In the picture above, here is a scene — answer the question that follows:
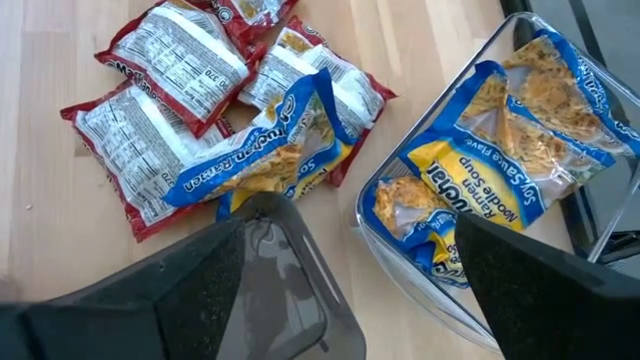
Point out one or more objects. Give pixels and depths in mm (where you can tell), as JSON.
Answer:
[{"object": "clear tub", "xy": [400, 264]}, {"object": "wooden table", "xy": [59, 270], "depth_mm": 265}]

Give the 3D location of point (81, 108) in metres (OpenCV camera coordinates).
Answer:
(-0.209, -0.062, 0.281)

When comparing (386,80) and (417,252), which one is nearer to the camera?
(417,252)

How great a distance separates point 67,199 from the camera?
27.9cm

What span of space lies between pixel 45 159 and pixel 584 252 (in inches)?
20.42

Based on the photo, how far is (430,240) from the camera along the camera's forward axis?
25.4cm

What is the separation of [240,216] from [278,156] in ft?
0.25

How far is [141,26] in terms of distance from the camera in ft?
0.94

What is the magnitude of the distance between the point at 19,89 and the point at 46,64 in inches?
1.29

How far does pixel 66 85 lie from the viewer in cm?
30.3

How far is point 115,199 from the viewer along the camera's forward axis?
0.935 ft

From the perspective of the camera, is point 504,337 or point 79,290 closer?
point 504,337

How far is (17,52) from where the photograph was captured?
304mm

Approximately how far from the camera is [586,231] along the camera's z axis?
324mm

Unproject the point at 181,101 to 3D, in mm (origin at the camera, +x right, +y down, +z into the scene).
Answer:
(-115, -65, 269)

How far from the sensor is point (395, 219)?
24.7 centimetres

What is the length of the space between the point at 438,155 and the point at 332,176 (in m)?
0.09

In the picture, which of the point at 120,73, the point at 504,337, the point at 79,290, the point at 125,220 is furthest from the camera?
the point at 120,73
